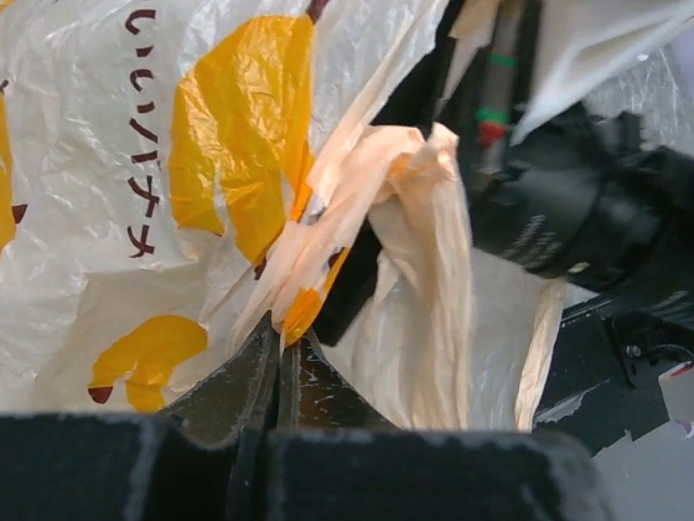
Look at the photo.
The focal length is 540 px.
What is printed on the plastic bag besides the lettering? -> Yellow-orange banana-like shapes
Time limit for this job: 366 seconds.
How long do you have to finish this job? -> You have 366 seconds to finish this job.
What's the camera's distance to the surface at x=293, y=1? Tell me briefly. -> The depth of the surface at x=293, y=1 is 13.3 cm.
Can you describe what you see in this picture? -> Your dark gripper jaws are at a crumpled, printed plastic bag, with a black mechanical device next to it.
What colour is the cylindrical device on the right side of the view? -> Black
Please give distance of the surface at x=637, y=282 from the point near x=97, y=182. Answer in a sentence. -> Going straight from the surface at x=637, y=282 to the point near x=97, y=182 covers 17.1 cm.
